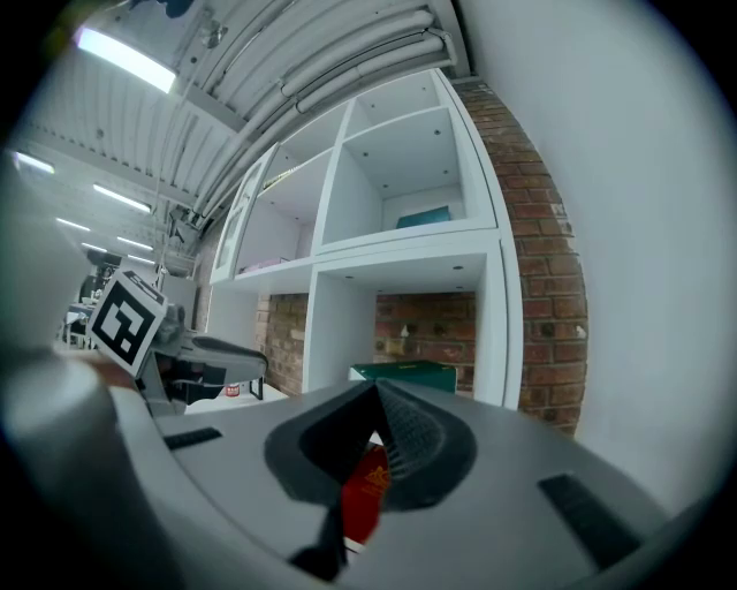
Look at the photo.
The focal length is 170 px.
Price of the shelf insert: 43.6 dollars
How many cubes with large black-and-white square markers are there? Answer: Just one
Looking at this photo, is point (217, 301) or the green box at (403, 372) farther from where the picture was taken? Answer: point (217, 301)
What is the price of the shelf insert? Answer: The shelf insert is priced at 43.6 dollars.
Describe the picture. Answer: A wide-angle view from a gripper shows it near a red item, with a white shelving unit against a brick wall in a room with pipes and strip lights overhead.
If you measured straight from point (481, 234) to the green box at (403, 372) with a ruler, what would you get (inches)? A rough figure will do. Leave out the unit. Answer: 8
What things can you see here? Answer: A white shelving unit, a brick wall, ceiling lights, pipes, a dark green box, a red item and a cube with a black-and-white marker.
